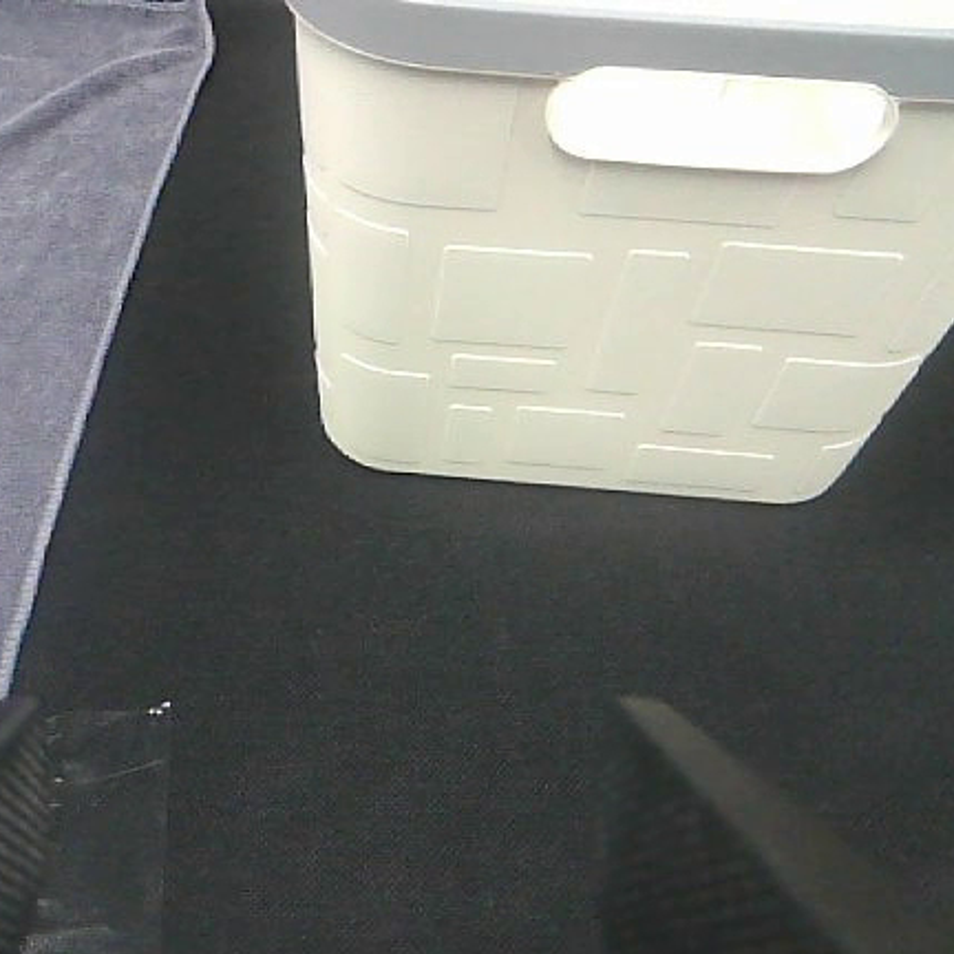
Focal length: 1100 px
I need to move sideways to line up with the white bin at x=608, y=266, and the move is 9.1 centimeters right.
The gripper's remaining advance to be level with the white bin at x=608, y=266 is 23.1 centimeters.
